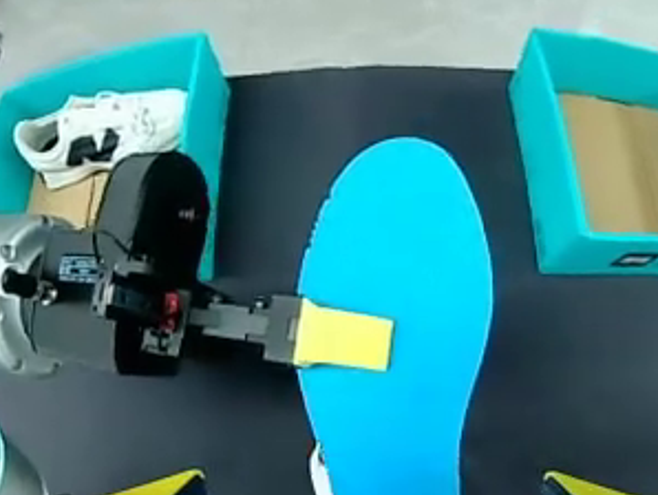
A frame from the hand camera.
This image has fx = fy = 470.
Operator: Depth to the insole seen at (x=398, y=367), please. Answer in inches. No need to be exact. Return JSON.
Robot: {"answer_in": 7}
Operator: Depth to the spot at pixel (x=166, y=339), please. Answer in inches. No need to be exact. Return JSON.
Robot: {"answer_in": 8}
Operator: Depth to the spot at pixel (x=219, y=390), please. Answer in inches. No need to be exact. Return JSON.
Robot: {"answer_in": 21}
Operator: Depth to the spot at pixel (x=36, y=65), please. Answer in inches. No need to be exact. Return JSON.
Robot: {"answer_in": 75}
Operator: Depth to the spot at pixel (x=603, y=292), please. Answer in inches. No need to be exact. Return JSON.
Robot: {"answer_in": 21}
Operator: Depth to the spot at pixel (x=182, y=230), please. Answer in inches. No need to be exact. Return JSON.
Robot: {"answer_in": 9}
